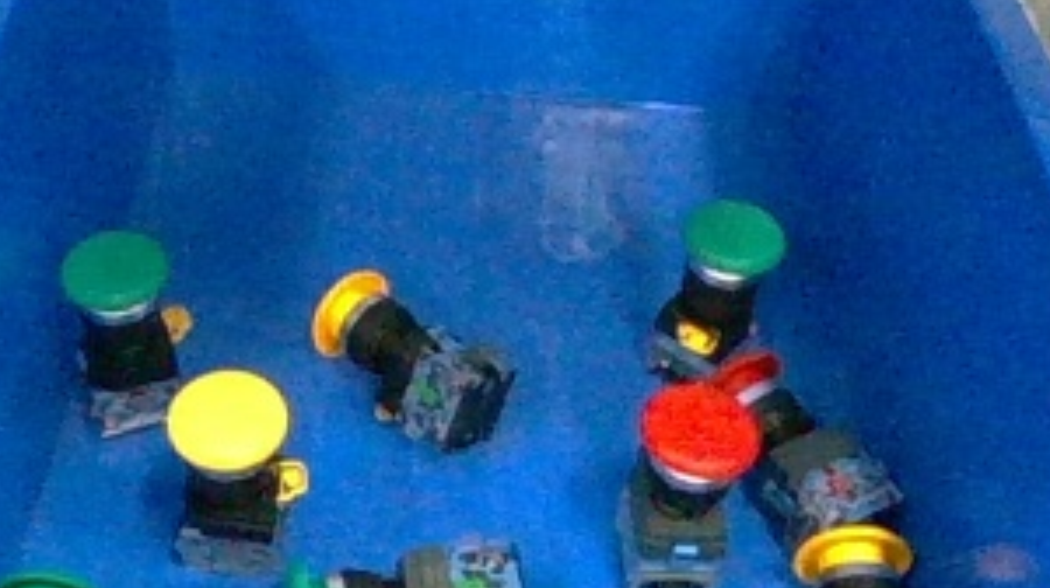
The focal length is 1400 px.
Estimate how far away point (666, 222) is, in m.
0.648
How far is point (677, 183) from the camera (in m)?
0.668
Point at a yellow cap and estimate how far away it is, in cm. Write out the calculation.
Pixel: (222, 425)
Opposite edges: (166, 423), (288, 423)
Apparent size = 288 − 166 = 122 px
Real size ≈ 3.9 cm
Depth = focal length × real size / apparent size = 1400 × 3.9 / 122 = 44.8 cm
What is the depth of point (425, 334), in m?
0.532
